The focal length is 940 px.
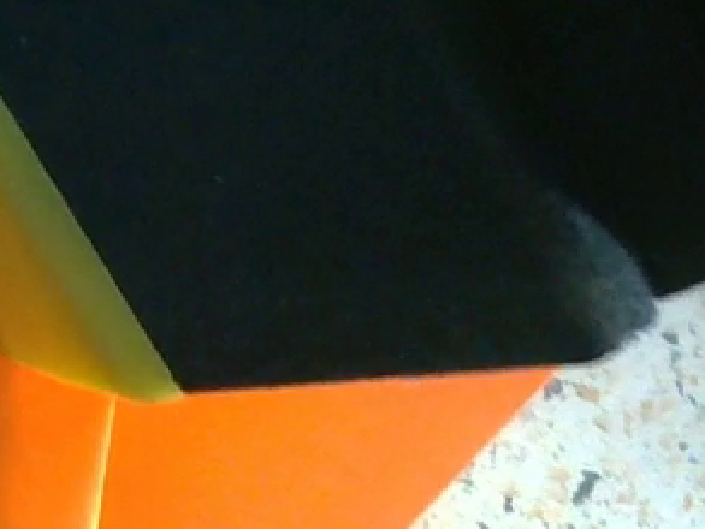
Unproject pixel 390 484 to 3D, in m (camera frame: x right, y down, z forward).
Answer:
(0.005, 0.028, 0.121)

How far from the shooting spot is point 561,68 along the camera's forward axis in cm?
6.1

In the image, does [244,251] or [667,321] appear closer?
[244,251]

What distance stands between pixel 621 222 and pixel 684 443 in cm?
9.0

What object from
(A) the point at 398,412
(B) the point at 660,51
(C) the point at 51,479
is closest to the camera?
(B) the point at 660,51

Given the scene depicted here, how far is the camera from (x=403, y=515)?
12.1 cm

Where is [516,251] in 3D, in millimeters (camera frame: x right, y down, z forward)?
(10, -1, 64)

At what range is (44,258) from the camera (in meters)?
0.07

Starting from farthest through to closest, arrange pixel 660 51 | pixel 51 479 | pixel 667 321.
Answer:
pixel 667 321
pixel 51 479
pixel 660 51

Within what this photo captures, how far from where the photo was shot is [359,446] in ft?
0.40

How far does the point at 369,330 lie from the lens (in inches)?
2.70

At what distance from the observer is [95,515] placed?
104mm

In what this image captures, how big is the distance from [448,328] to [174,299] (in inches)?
0.83

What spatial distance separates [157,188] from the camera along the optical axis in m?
0.07

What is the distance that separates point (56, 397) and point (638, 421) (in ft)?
0.28

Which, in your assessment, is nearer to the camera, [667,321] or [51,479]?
[51,479]

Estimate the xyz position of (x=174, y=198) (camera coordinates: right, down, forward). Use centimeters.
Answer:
(-1.3, -0.5, 6.9)

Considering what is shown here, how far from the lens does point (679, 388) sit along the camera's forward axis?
14.6 cm

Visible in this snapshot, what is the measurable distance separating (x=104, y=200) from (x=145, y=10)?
0.01m

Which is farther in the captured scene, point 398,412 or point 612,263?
point 398,412

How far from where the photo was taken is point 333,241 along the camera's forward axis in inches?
2.64

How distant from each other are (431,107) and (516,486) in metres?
0.08
